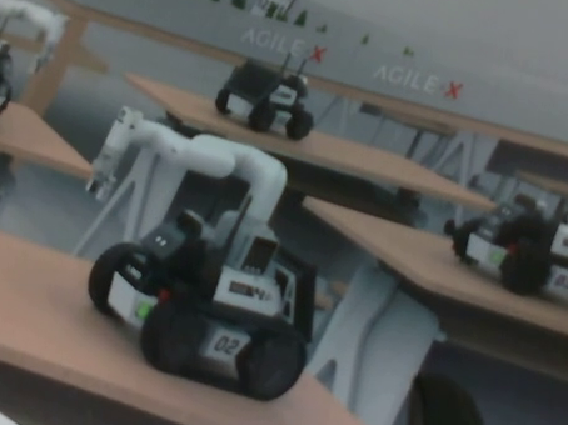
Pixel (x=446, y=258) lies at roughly 177 mm from the camera.
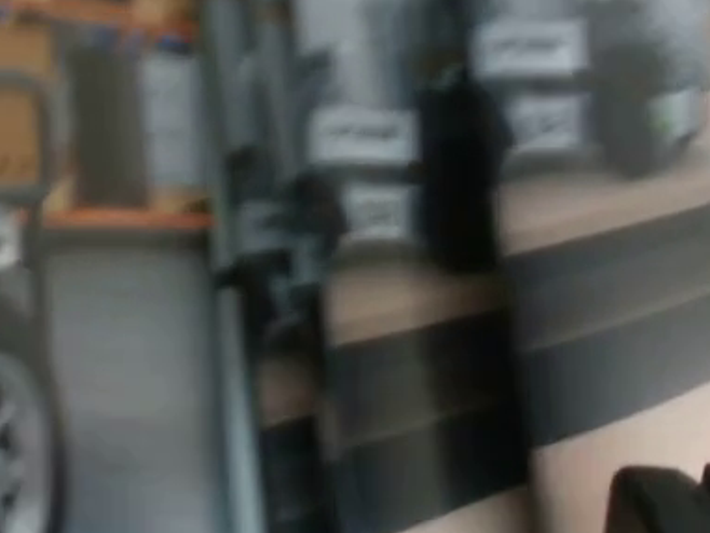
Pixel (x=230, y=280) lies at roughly 135 mm from the camera.
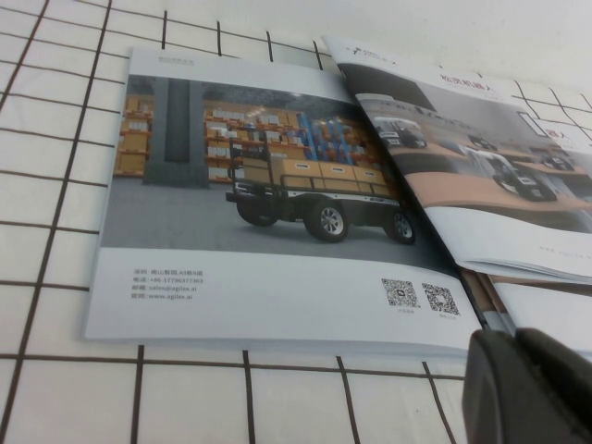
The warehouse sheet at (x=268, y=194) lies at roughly 346 mm from the camera.
